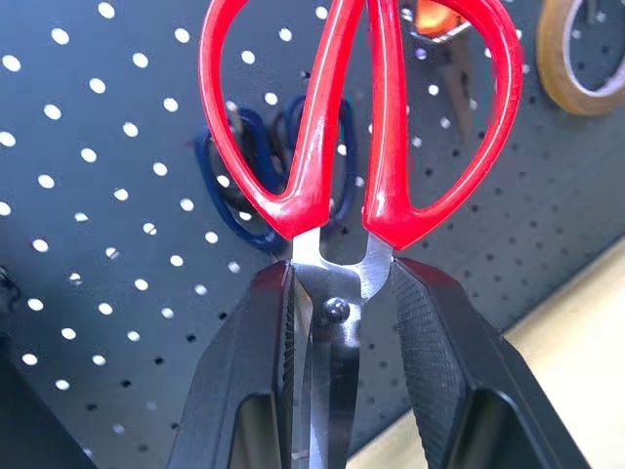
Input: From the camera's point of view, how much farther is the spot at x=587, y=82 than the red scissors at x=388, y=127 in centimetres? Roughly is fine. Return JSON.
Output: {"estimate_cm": 18}
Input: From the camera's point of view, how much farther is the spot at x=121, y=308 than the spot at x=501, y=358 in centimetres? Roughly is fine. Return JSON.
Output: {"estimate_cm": 16}
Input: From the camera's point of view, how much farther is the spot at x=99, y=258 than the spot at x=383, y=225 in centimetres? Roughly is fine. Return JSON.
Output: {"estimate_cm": 11}
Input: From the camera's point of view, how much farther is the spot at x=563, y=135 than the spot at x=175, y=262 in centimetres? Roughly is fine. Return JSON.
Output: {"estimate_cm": 7}
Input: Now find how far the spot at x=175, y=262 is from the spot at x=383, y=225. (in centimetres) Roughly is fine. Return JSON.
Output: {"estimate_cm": 16}
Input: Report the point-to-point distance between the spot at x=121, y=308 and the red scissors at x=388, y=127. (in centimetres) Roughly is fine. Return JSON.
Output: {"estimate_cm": 19}
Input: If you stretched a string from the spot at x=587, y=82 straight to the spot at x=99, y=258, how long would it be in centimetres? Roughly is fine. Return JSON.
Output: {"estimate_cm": 34}
